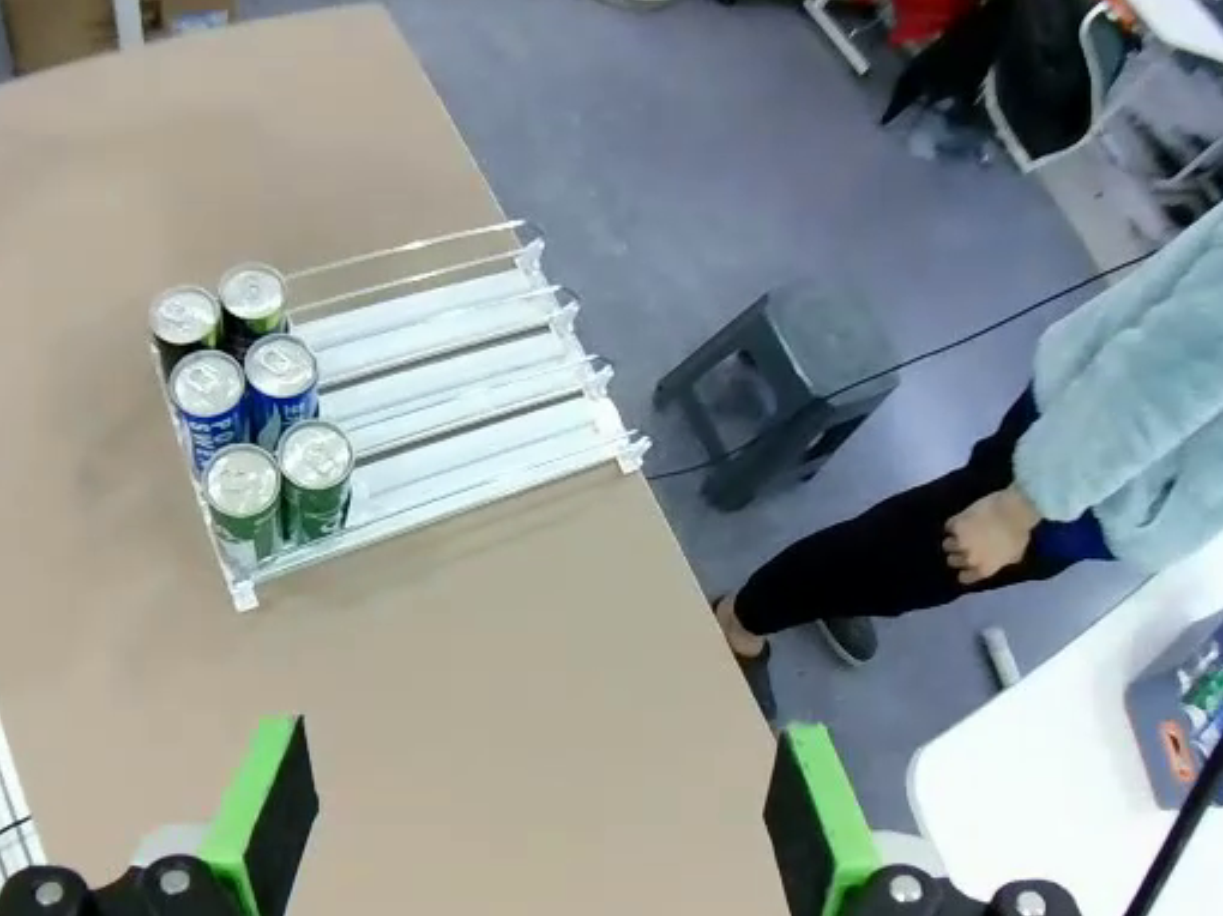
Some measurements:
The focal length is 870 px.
Does a rightward nudge carry the green can at (317, 456) toward the centre or away from the centre of the image?
(A) away from the centre
(B) toward the centre
(B) toward the centre
Cutting the print down the middle and keeping only the left piece, would you still have most of the blue-and-white can at (205, 382)?
(A) yes
(B) no
(A) yes
To find the blue-and-white can at (205, 382) in a copy of this photo flipped top-to-bottom, should you look on the right or left?
(A) left
(B) right
(A) left
